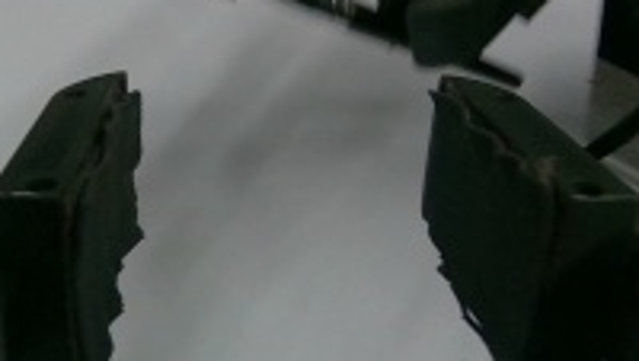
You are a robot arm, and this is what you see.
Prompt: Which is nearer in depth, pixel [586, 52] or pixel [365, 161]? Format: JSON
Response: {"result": "pixel [365, 161]"}

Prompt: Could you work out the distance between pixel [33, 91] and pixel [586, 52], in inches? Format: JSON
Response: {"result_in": 11.1}

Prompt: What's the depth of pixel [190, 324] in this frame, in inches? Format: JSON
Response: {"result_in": 8.2}

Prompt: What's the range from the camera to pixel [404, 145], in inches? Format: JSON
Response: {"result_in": 11.3}

